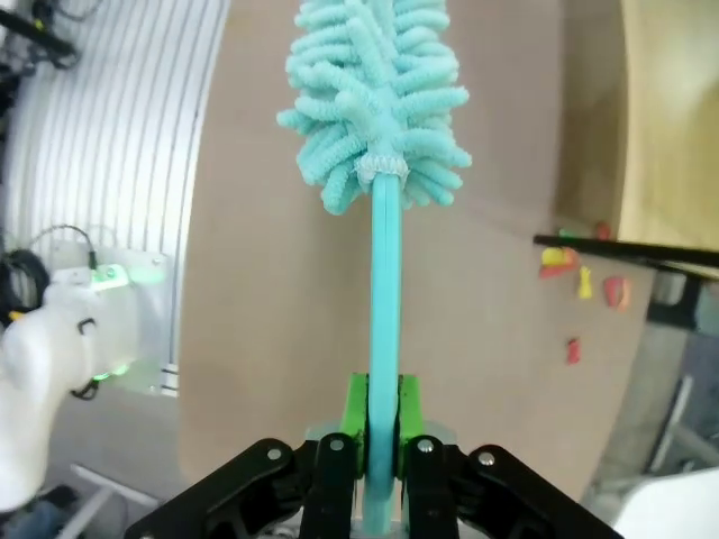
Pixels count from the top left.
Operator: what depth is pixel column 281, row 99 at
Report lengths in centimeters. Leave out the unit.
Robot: 40
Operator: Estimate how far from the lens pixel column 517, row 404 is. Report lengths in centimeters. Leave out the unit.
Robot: 44
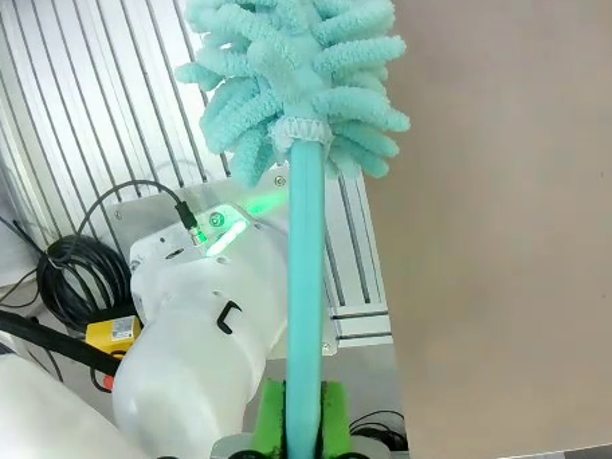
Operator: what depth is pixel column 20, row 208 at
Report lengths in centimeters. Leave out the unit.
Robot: 55
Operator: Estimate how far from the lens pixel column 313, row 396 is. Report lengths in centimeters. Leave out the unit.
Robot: 13
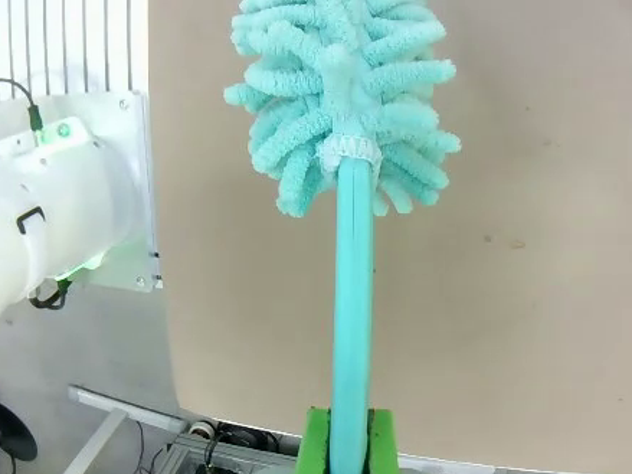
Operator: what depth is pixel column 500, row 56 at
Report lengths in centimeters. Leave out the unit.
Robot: 32
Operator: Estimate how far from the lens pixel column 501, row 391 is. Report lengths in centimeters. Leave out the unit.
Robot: 40
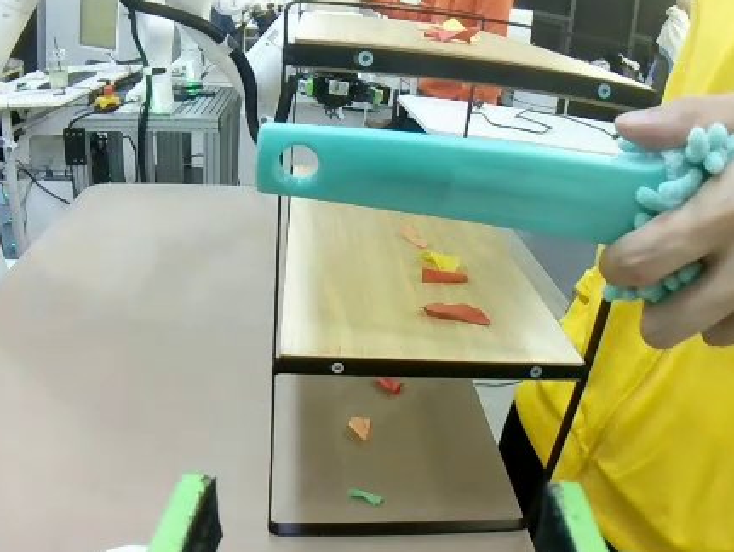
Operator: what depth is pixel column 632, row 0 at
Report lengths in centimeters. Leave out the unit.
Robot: 357
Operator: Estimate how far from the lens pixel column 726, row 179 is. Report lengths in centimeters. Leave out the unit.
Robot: 19
